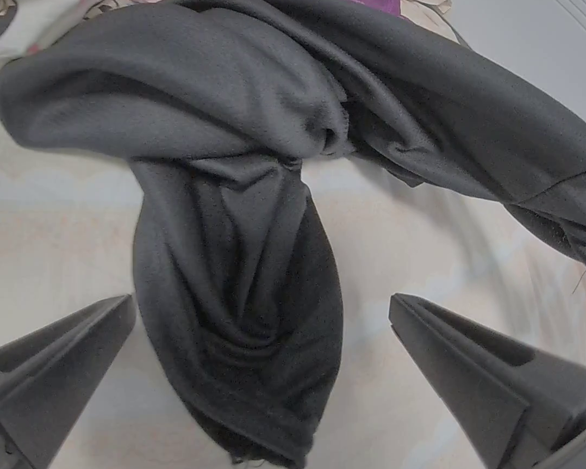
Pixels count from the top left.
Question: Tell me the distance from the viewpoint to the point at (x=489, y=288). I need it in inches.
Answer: 8.0 in, roughly.

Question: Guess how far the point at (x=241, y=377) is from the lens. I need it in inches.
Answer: Around 3.5 in.

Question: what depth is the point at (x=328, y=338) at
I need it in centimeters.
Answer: Estimated at 10.2 cm.

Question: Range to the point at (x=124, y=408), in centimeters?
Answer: Around 8.0 cm.

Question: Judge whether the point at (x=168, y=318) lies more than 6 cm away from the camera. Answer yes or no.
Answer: yes

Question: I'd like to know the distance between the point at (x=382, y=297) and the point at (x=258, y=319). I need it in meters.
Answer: Around 0.075 m.

